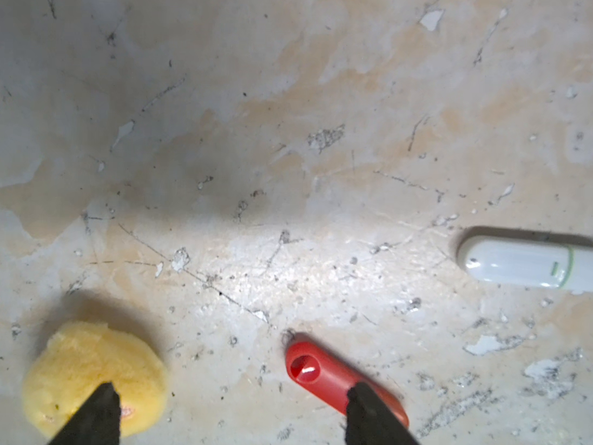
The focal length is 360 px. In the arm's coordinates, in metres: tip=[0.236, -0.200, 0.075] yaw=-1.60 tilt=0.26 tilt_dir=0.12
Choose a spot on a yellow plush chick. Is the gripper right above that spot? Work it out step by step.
Yellow plush chick: at (91, 355)
Going straight down, the gripper lands at: (252, 283)
Offset right in the picture ≈ -0.064 m
Offset up in the picture ≈ -0.021 m
Picture right, in the arm's axes = (cos(yaw), sin(yaw)) = (cos(-1.60), sin(-1.60)) = (-0.029, -1.000)
Picture up, in the arm's axes = (-sin(yaw), cos(yaw)) = (1.000, -0.029)
Move = offset right × picture right + offset up × picture up = -0.064 × (-0.029, -1.000) + (-0.021) × (1.000, -0.029) = (-0.019, 0.065) m
Target = tip + move = (0.236, -0.200) + (-0.019, 0.065) = (0.217, -0.135) m
Length of the move = √((-0.019)² + 0.065²) = 0.068 m
Lined up (within 0.02 m)? 0.068 ≥ 0.02, so no
